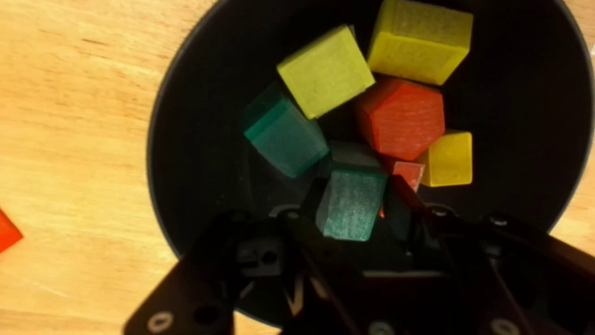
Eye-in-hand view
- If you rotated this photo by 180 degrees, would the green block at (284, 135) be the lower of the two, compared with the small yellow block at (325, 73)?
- no
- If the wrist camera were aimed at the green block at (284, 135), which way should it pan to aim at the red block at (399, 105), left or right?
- right
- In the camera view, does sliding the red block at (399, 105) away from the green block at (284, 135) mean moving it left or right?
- right
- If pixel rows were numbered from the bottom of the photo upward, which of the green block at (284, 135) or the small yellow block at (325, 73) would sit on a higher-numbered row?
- the small yellow block
